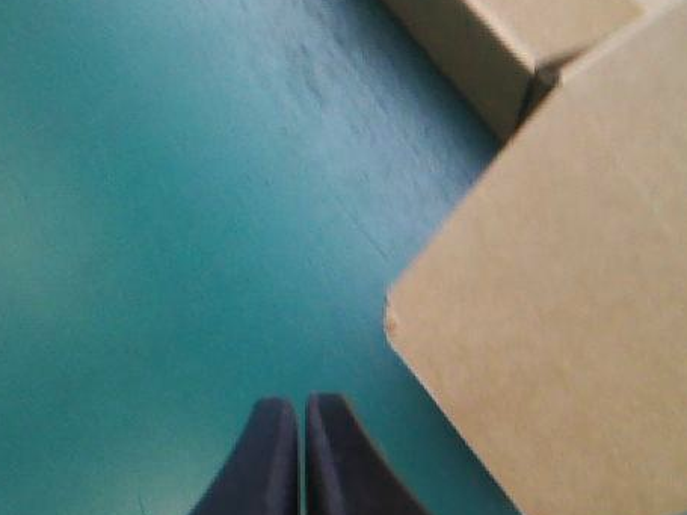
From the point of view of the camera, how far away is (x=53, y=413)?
358mm

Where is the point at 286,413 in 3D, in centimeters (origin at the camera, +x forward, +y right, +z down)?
(10.8, -0.8, 2.3)

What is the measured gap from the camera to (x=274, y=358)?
1.139 feet

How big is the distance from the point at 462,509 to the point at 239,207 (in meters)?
0.17

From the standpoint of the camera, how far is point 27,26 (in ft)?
1.30

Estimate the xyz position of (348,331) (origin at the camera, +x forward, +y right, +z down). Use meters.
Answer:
(0.344, 0.002, 0.034)

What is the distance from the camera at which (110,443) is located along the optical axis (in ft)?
1.15

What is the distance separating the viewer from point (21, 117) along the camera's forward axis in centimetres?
38.7

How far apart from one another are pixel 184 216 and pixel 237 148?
0.04m

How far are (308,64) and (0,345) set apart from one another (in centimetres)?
20.9

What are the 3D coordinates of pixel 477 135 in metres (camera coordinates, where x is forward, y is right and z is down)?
(0.349, 0.061, -0.056)

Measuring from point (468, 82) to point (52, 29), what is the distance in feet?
0.73

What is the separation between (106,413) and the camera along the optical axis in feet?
1.16

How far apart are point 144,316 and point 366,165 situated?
0.13 m

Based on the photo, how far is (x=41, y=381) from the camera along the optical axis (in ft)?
1.19

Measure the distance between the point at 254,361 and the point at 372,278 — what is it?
0.222 ft

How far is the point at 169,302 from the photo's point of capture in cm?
35.9

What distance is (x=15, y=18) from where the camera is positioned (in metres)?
0.40
